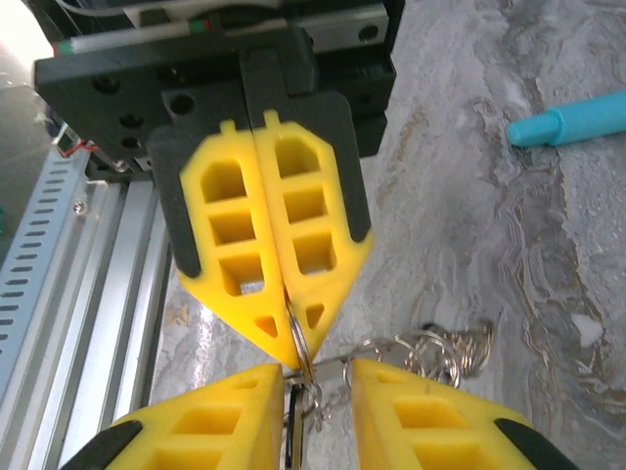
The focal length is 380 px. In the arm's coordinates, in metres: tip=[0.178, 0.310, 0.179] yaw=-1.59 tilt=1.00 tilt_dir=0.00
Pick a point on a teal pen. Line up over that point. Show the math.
Teal pen: at (599, 117)
Where the gripper would land: (326, 434)
Gap right in the image ≈ 0.228 m
Gap up in the image ≈ 0.222 m
Image right, in the arm's axes = (cos(yaw), sin(yaw)) = (cos(-1.59), sin(-1.59)) = (-0.019, -1.000)
Image up, in the arm's axes = (-sin(yaw), cos(yaw)) = (1.000, -0.019)
Move = gap right * image right + gap up * image up = 0.228 * (-0.019, -1.000) + 0.222 * (1.000, -0.019) = (0.218, -0.232) m
Target = tip + move = (0.178, 0.310) + (0.218, -0.232) = (0.396, 0.078) m
Distance to move = sqrt(0.218^2 + (-0.232)^2) = 0.318 m
Lined up already (within 0.02 m)? 0.318 >= 0.02, so no
